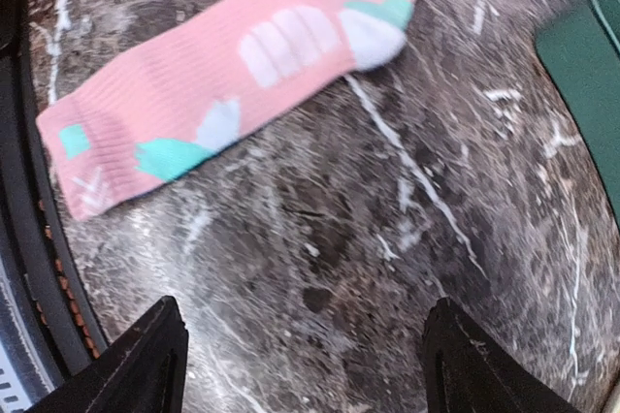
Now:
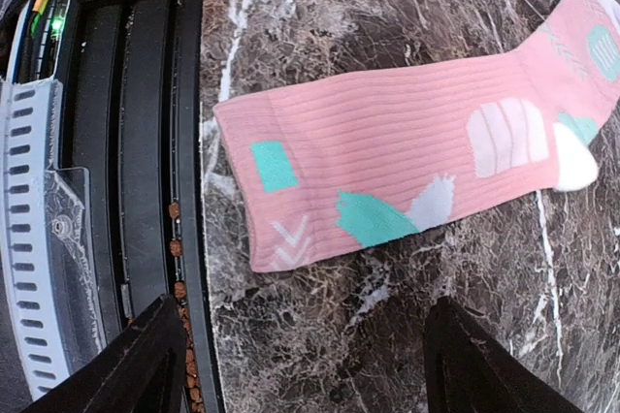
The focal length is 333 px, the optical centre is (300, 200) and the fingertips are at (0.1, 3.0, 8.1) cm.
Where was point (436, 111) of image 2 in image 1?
[205, 50]
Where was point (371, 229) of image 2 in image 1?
[167, 164]
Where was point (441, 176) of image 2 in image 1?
[222, 100]
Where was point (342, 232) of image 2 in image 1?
[144, 173]
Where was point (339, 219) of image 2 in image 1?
[139, 165]
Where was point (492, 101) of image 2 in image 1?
[261, 20]
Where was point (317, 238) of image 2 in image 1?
[117, 182]
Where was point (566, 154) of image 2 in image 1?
[357, 34]
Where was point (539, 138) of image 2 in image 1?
[326, 32]
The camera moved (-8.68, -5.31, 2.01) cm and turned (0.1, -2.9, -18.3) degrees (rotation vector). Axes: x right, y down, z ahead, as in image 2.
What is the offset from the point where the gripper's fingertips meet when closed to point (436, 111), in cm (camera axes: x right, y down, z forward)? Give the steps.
Same point in image 1: (205, 50)
Lens distortion: too large to triangulate
Depth by eye ≈ 15.9 cm
Right of the camera ≈ 7.0 cm
Down from the camera ≈ -4.7 cm
Offset = (right, down, depth) − fingertips = (7.0, -4.7, 15.9) − (0.1, 3.0, 8.1) = (6.9, -7.7, 7.8) cm
Would closing now pinch that exact spot? no
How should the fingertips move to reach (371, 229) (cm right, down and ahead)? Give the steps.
Same point in image 1: (167, 164)
Lens distortion: small
Without the rotation = (167, 164) rotated by (-0.1, 2.9, 18.3) degrees = (203, 129)
Shift in x = 203 − 371 = -168 px
Pixels from centre = 203 − 300 = -97 px
Depth = (focal length × move right − pixels from centre × move ahead) / shift = (333 × (-8.68) − (-97) × 2.01) / (-168) = (-2890.44 − (-194.97)) / (-168) = -2695.47 / (-168) = 16.0 cm
Right of the camera = (x − centre x) × depth / focal length = (371 − 300) × 16.0 / 333 = 3.4 cm
Down from the camera = (y − centre y) × depth / focal length = (229 − 200) × 16.0 / 333 = 1.4 cm
Offset = (right, down, depth) − fingertips = (3.4, 1.4, 16.0) − (0.1, 3.0, 8.1) = (3.3, -1.6, 7.9) cm
Would closing now pinch that exact spot? no
